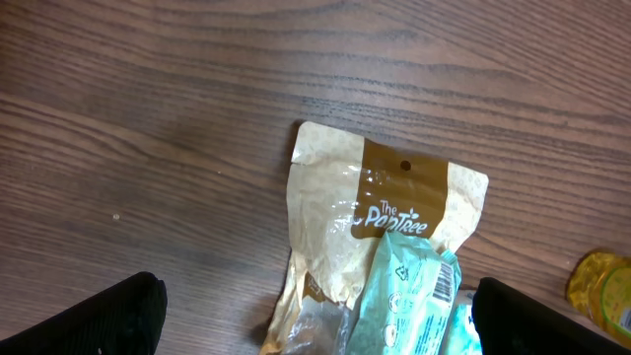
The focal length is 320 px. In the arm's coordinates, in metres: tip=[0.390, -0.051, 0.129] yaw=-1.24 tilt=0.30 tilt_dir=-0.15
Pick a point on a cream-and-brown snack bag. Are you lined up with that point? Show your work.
Cream-and-brown snack bag: at (367, 187)
Spot straight below the gripper: (290, 200)
Offset right in the picture ≈ 0.047 m
Offset up in the picture ≈ 0.008 m
Picture right, in the arm's axes = (cos(yaw), sin(yaw)) = (cos(-1.24), sin(-1.24)) = (0.325, -0.946)
Picture up, in the arm's axes = (-sin(yaw), cos(yaw)) = (0.946, 0.325)
Move = offset right * picture right + offset up * picture up = 0.047 * (0.325, -0.946) + 0.008 * (0.946, 0.325) = (0.023, -0.042) m
Goal = tip + move = (0.390, -0.051) + (0.023, -0.042) = (0.413, -0.093) m
Length of the move = sqrt(0.023^2 + (-0.042)^2) = 0.048 m
Lined up (within 0.02 m)? 0.048 >= 0.02, so no
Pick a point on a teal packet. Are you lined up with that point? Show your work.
Teal packet: at (415, 277)
Spot straight below the gripper: (290, 200)
Offset right in the picture ≈ 0.077 m
Offset up in the picture ≈ -0.047 m
Picture right, in the arm's axes = (cos(yaw), sin(yaw)) = (cos(-1.24), sin(-1.24)) = (0.325, -0.946)
Picture up, in the arm's axes = (-sin(yaw), cos(yaw)) = (0.946, 0.325)
Move = offset right * picture right + offset up * picture up = 0.077 * (0.325, -0.946) + (-0.047) * (0.946, 0.325) = (-0.019, -0.088) m
Goal = tip + move = (0.390, -0.051) + (-0.019, -0.088) = (0.371, -0.139) m
Length of the move = sqrt((-0.019)^2 + (-0.088)^2) = 0.090 m
Lined up (within 0.02 m)? 0.090 >= 0.02, so no
